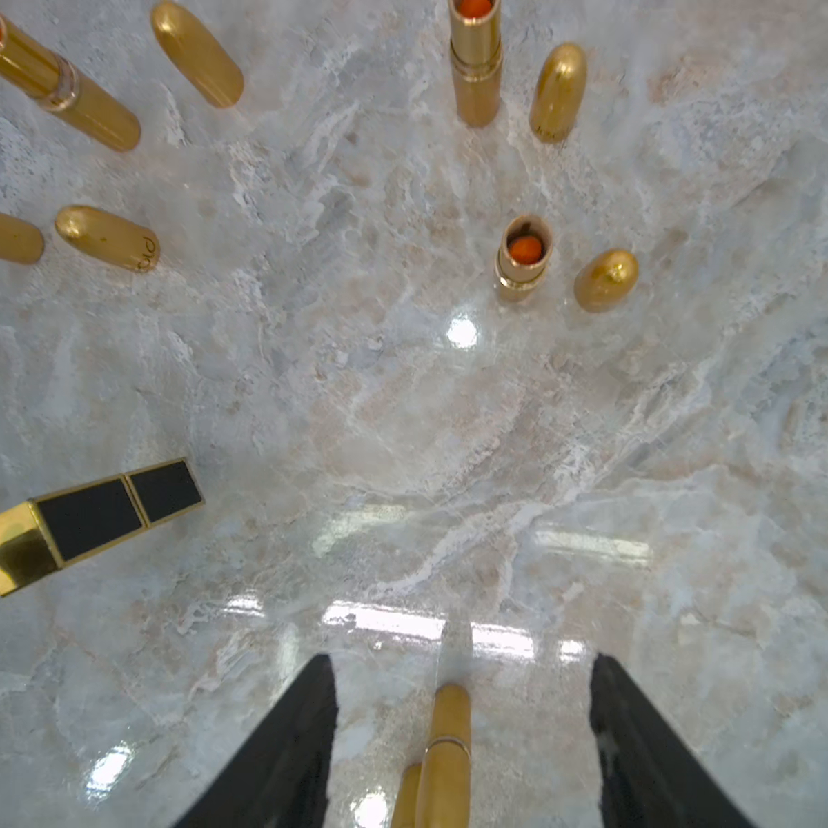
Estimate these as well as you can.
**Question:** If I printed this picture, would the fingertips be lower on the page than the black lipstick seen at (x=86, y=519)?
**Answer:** yes

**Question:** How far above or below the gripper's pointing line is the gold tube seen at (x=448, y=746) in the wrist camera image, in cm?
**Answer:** down by 10.3 centimetres

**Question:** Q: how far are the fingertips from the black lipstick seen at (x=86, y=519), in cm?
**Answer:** approximately 14.6 centimetres

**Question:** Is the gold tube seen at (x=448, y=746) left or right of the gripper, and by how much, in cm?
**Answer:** left by 0.9 centimetres

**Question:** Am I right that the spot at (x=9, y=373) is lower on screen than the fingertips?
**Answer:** no

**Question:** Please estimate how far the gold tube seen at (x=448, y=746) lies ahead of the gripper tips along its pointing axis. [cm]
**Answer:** approximately 4.6 centimetres

